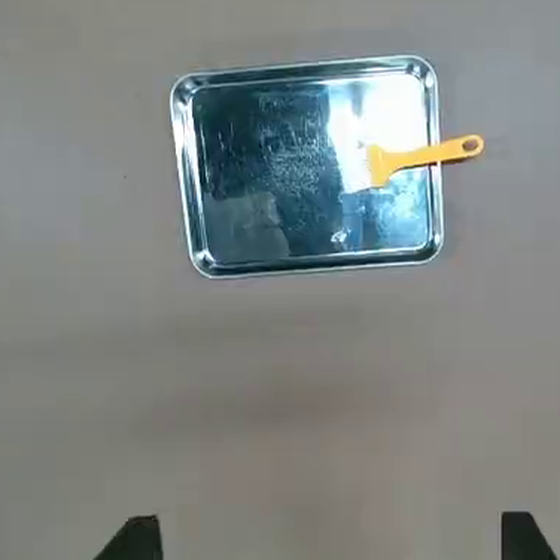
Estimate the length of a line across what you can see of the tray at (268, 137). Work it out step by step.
Real span ≈ 20.7 cm
Edges: (301, 64), (317, 269)
Apparent span = √((317 − 301)² + (269 − 64)²) = 206 px
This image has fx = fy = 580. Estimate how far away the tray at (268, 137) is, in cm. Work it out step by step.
Distance from the camera = focal length × real span / apparent span = 580 × 20.7 / 206 = 58.3 cm
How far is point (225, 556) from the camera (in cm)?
68.9
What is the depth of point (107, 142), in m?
0.597
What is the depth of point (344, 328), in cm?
63.3
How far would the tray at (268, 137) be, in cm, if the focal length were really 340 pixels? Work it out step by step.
Distance from the camera = focal length × real span / apparent span = 340 × 20.7 / 206 = 34.2 cm
